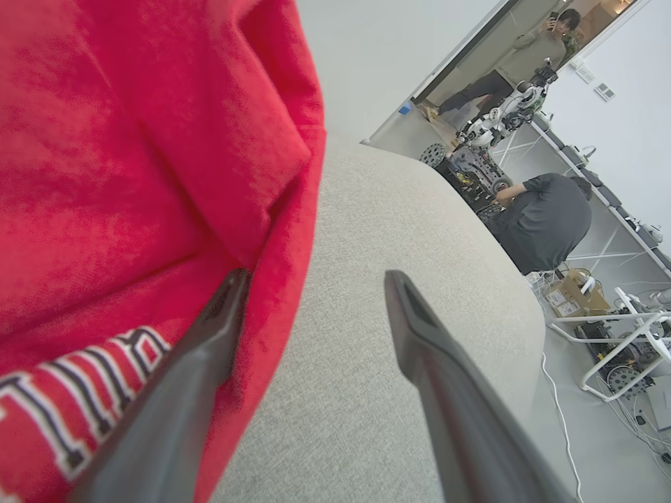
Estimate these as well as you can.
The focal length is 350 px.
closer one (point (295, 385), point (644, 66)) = point (295, 385)
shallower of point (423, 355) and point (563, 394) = point (423, 355)
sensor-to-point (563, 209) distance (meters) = 1.9
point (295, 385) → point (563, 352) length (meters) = 2.4
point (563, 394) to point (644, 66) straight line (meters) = 2.6
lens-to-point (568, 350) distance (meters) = 2.2
